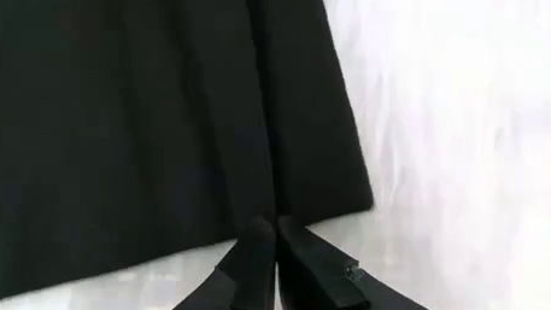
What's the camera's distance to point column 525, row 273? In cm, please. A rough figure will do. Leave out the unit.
13
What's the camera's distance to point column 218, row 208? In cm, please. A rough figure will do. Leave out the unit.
13
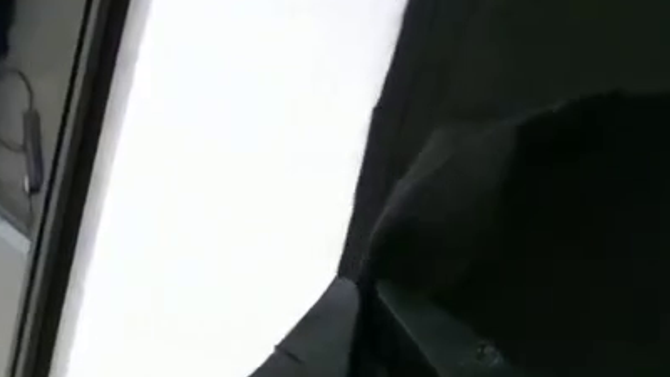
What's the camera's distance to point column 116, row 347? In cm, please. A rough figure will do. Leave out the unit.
31
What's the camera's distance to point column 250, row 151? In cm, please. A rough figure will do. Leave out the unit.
26
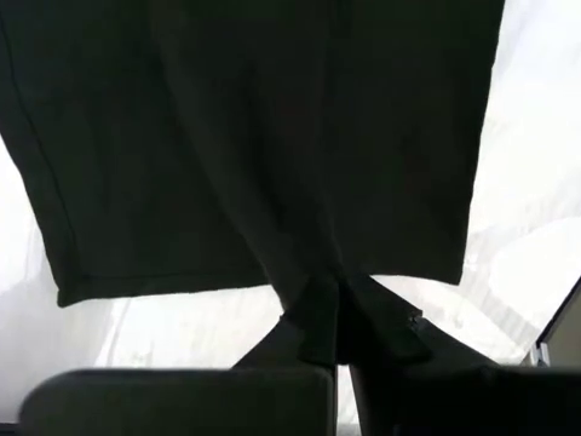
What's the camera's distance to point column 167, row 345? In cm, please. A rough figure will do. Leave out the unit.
23
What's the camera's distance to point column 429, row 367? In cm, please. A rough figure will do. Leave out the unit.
6
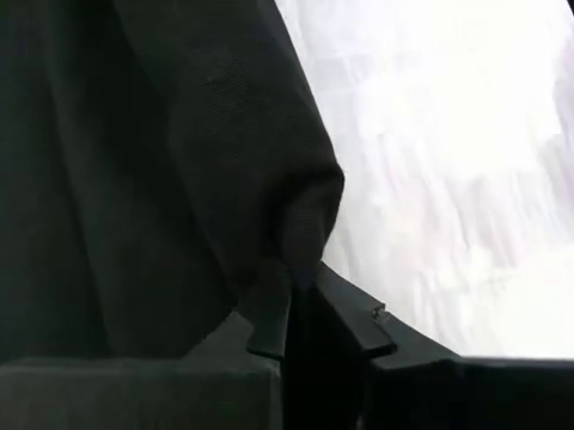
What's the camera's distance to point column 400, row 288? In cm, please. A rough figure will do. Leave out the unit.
11
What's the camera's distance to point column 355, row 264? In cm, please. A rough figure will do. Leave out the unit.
11
